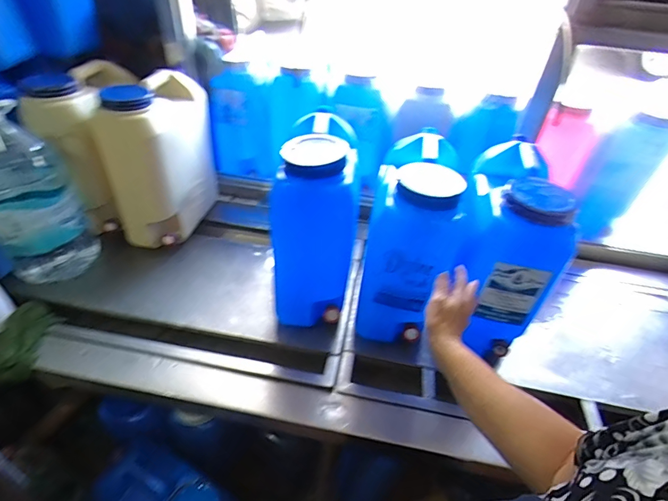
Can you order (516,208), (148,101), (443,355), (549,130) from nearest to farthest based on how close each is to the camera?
(443,355) < (516,208) < (148,101) < (549,130)

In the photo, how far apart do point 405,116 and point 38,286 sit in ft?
3.76

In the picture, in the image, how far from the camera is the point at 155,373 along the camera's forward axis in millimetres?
858

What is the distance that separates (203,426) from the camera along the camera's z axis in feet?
3.47

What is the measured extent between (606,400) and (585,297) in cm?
38.7

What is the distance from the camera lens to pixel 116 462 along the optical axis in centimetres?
95.3

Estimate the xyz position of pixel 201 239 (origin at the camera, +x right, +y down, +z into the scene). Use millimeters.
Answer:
(-414, -34, 1235)

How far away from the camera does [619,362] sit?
3.298ft

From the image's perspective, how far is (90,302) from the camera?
1.04m

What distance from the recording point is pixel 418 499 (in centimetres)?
133.6

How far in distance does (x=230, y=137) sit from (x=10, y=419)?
1.10 meters

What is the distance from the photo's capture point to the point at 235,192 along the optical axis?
55.70 inches

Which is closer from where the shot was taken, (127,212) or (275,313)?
(275,313)

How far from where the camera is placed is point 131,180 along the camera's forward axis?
40.85 inches

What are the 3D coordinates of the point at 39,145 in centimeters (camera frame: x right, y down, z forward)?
(-67.0, -23.9, 90.0)

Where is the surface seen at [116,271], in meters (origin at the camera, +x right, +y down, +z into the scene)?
(-0.637, 0.062, 1.161)

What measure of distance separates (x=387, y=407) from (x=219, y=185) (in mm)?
948

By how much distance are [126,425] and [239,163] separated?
2.890 feet

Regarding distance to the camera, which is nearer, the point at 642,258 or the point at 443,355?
the point at 443,355

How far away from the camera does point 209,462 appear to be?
1.18m

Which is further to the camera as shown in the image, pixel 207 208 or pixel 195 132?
pixel 207 208

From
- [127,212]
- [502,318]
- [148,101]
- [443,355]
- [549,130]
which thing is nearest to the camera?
[443,355]

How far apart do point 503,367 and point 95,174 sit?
3.725ft
